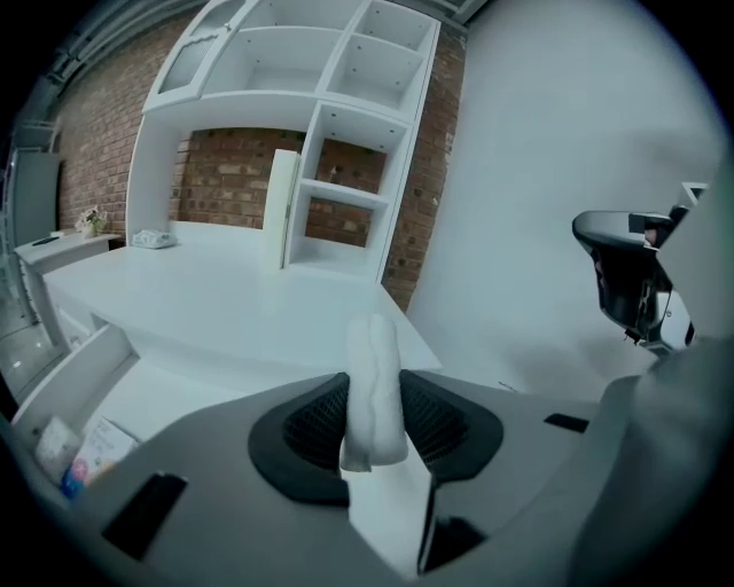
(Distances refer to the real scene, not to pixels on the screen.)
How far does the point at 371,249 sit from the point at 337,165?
1.318ft

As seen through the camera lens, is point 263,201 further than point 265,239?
Yes

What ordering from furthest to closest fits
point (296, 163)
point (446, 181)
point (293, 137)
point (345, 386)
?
point (446, 181) → point (293, 137) → point (296, 163) → point (345, 386)

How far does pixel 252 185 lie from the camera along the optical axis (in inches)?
23.12

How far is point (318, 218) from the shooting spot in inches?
27.38

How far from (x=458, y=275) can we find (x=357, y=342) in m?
0.639

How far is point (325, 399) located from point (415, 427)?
59mm

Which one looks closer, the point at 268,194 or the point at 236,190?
the point at 268,194

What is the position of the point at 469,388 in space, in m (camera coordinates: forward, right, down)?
(0.078, 0.055, 0.052)

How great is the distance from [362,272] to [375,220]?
21.0 cm

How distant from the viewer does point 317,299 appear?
33.9 centimetres

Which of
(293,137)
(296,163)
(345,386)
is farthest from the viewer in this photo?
(293,137)

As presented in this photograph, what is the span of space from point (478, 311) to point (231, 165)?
1130 mm

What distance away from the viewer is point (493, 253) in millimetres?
492

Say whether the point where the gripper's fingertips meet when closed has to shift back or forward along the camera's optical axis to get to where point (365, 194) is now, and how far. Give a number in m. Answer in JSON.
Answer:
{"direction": "forward", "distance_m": 0.332}

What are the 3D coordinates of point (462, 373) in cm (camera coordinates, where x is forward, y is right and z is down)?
(53.3, 33.4, 28.9)

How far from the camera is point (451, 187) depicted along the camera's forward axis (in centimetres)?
69.7

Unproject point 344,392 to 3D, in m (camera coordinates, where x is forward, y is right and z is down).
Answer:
(0.101, -0.015, 0.065)

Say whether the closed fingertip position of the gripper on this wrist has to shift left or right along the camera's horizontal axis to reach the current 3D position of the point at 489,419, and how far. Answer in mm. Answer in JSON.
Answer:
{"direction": "right", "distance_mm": 40}

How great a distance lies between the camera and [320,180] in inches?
25.04

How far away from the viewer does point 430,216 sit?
787 mm

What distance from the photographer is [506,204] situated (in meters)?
0.445

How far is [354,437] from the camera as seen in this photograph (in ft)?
0.298

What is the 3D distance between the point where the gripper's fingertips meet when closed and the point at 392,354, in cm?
1.4

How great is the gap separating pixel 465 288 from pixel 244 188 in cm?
98.3

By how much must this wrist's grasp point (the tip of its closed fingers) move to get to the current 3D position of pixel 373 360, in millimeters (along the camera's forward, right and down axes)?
(0, -4, -8)

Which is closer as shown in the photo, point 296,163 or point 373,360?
point 373,360
